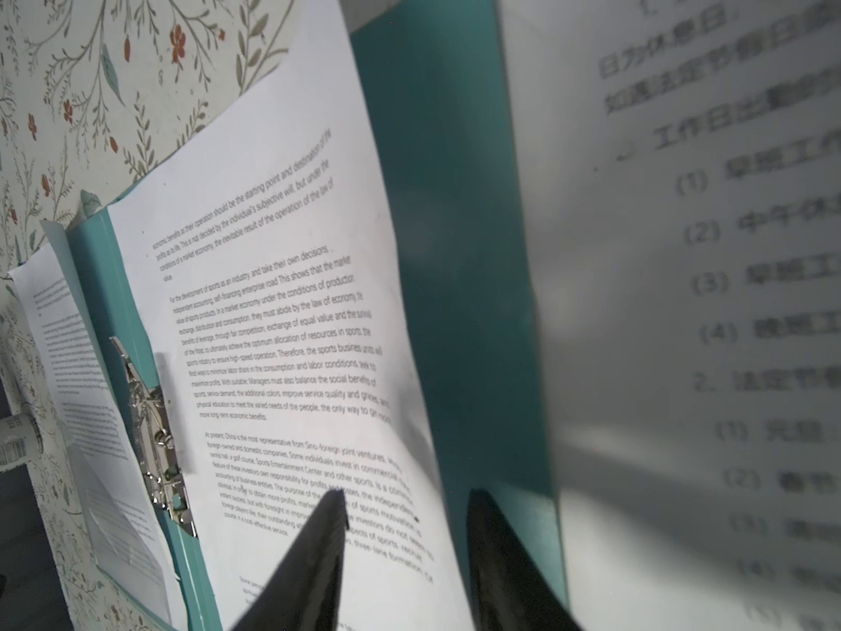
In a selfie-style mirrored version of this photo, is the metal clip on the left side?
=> no
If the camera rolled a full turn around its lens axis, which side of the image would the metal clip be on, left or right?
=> left
